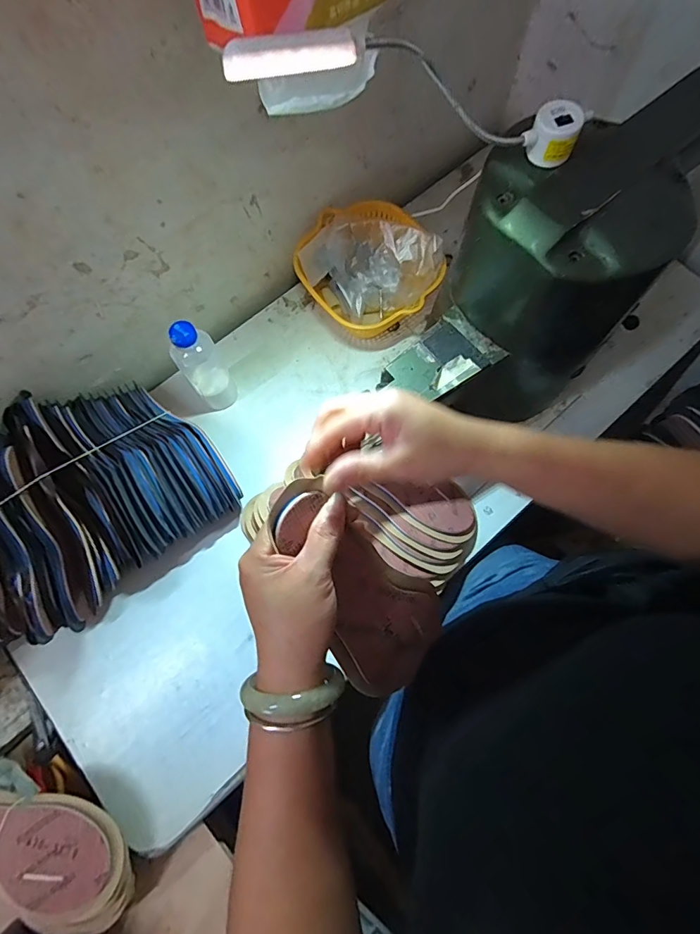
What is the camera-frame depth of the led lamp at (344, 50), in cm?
32.0
